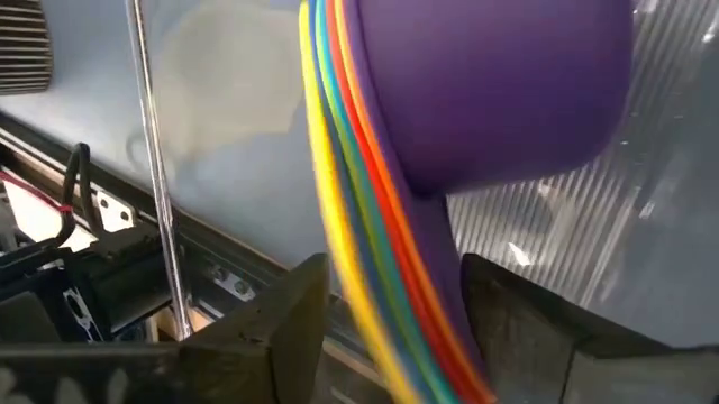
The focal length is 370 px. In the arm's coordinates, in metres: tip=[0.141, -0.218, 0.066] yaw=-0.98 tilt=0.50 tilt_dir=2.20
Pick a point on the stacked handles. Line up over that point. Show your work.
Stacked handles: pixel (376, 286)
Where the gripper would land: (396, 270)
Gap right in the image ≈ 0.003 m
Gap up in the image ≈ 0.006 m, after correcting for the viewing angle (in raw pixels, the point is below the landing spot)
Image right, in the arm's axes = (cos(yaw), sin(yaw)) = (cos(-0.98), sin(-0.98)) = (0.557, -0.830)
Image up, in the arm's axes = (-sin(yaw), cos(yaw)) = (0.830, 0.557)
Move = gap right × image right + gap up × image up = 0.003 × (0.557, -0.830) + 0.006 × (0.830, 0.557) = (0.007, 0.001) m
Target = tip + move = (0.141, -0.218) + (0.007, 0.001) = (0.148, -0.217) m
Length of the move = √(0.007² + 0.001²) = 0.007 m
Lined up before moving (within 0.02 m)? 0.007 < 0.02, so yes
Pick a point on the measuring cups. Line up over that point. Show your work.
Measuring cups: pixel (494, 89)
Where the gripper would land: (396, 270)
Gap right in the image ≈ 0.022 m
Gap up in the image ≈ 0.053 m
Image right, in the arm's axes = (cos(yaw), sin(yaw)) = (cos(-0.98), sin(-0.98)) = (0.557, -0.830)
Image up, in the arm's axes = (-sin(yaw), cos(yaw)) = (0.830, 0.557)
Move = gap right × image right + gap up × image up = 0.022 × (0.557, -0.830) + 0.053 × (0.830, 0.557) = (0.056, 0.011) m
Target = tip + move = (0.141, -0.218) + (0.056, 0.011) = (0.197, -0.207) m
Length of the move = √(0.056² + 0.011²) = 0.057 m
Lined up before moving (within 0.02 m)? 0.057 ≥ 0.02, so no
